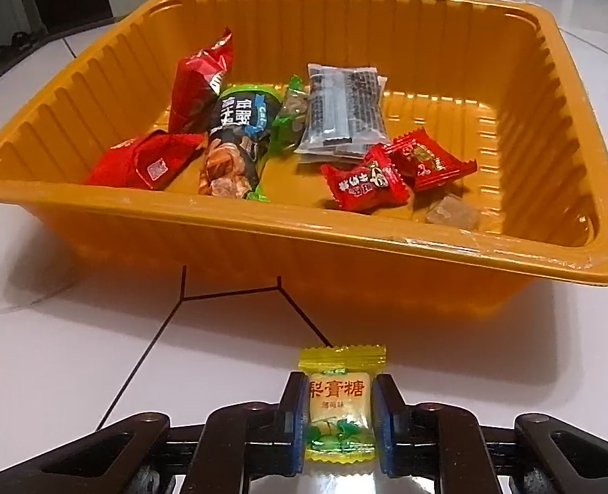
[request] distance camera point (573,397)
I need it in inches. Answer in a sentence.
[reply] Relative to the camera, point (573,397) sits at a depth of 6.4 in.
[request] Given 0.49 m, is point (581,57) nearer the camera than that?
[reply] yep
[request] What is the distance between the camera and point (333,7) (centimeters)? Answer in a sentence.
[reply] The distance between the lens and point (333,7) is 28.0 cm.
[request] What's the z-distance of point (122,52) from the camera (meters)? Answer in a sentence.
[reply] Point (122,52) appears at a camera distance of 0.277 m.
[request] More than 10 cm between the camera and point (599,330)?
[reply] yep
